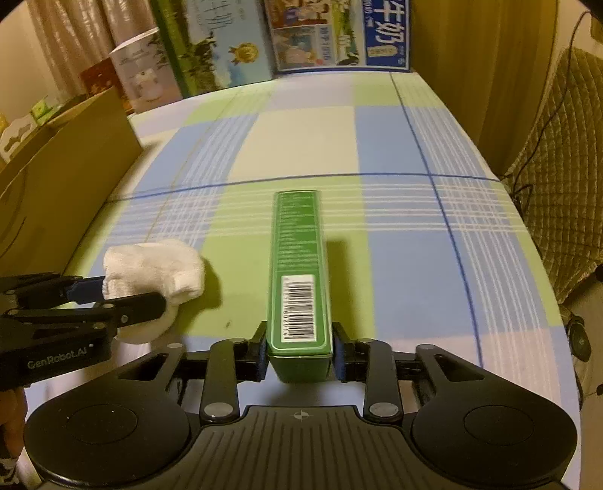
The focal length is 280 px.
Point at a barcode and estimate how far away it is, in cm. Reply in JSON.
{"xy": [298, 323], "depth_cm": 11.7}
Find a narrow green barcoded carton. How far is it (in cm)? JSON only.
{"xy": [300, 342], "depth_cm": 11.2}
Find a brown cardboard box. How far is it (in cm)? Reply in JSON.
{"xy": [86, 148], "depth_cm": 27.3}
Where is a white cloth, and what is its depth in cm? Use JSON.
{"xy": [168, 267], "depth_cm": 19.5}
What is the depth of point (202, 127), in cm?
40.4
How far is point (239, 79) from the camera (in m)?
0.48
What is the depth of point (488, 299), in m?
0.18
